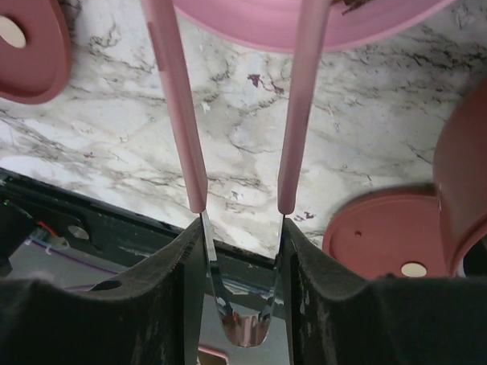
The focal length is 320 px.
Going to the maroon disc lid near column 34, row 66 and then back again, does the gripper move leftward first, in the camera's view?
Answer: yes
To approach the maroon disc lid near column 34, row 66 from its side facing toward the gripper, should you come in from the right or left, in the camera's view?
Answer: right
